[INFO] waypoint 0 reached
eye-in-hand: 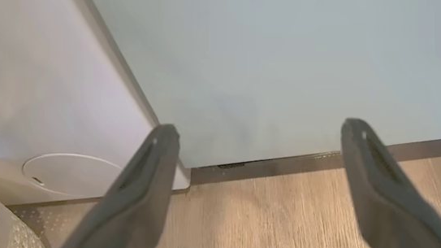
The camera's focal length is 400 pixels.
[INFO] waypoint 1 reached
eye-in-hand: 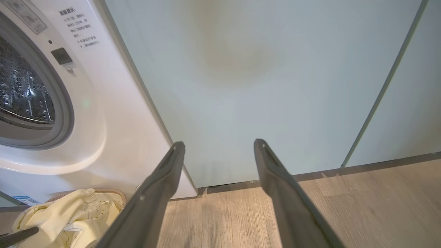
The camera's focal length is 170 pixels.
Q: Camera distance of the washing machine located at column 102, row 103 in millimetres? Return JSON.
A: {"answer_mm": 276}
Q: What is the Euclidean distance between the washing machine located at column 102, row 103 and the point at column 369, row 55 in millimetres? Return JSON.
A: {"answer_mm": 440}
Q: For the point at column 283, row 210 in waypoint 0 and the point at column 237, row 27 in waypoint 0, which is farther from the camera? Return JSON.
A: {"answer": "point at column 283, row 210 in waypoint 0"}
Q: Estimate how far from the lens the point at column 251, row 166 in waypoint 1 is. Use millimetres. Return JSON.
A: {"answer_mm": 432}
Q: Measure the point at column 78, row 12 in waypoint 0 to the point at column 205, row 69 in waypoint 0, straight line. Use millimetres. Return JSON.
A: {"answer_mm": 98}
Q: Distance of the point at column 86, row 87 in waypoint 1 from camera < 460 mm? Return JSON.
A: {"answer": true}
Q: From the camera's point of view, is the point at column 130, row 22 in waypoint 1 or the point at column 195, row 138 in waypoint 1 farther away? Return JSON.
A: {"answer": "point at column 195, row 138 in waypoint 1"}
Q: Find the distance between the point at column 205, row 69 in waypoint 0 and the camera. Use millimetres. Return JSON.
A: {"answer_mm": 305}
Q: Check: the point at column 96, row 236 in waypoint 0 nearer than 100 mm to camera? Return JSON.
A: {"answer": true}
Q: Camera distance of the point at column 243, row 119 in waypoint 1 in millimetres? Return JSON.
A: {"answer_mm": 323}
